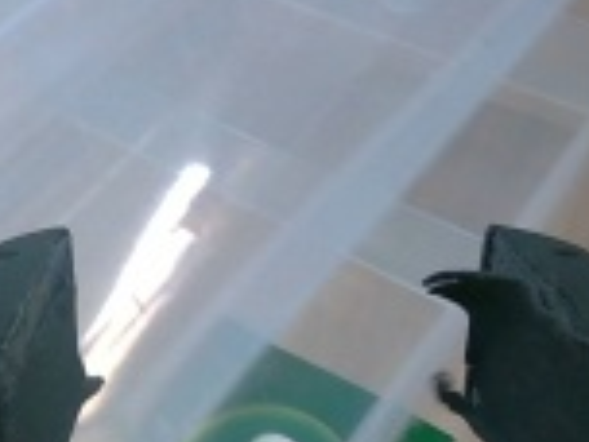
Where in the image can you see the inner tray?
[331,331]

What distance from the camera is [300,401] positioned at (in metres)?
0.234

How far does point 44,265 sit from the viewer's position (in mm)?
95

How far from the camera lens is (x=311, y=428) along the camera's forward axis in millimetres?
229

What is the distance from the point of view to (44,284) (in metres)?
0.092

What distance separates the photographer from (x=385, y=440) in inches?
8.90

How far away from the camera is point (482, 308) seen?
0.351 feet
